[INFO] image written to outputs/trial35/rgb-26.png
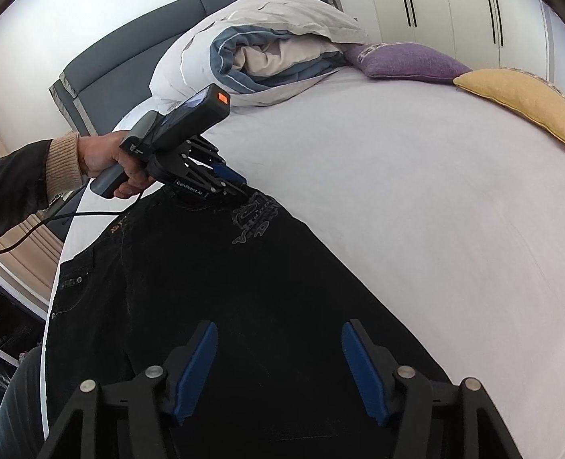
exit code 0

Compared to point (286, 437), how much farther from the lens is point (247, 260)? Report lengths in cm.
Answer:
About 11.2 cm.
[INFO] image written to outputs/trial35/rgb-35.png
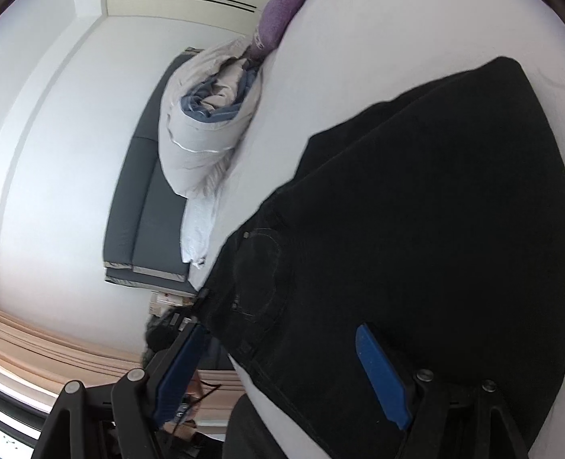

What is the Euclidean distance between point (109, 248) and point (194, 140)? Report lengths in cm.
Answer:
About 109.3 cm.
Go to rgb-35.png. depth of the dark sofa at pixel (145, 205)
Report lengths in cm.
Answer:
About 136.1 cm.
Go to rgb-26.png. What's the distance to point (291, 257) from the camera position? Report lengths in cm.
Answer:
About 20.6 cm.
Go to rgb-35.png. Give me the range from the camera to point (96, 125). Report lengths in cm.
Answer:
About 138.3 cm.
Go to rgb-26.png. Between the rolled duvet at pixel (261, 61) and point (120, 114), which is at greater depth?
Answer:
Point (120, 114).
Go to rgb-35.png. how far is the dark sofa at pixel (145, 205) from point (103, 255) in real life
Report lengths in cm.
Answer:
About 43.0 cm.
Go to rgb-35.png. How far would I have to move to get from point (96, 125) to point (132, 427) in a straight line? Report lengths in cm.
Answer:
About 212.6 cm.
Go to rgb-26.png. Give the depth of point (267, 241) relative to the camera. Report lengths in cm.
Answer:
About 22.6 cm.
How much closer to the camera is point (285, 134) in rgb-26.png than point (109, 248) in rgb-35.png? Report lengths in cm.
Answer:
86.2 cm.
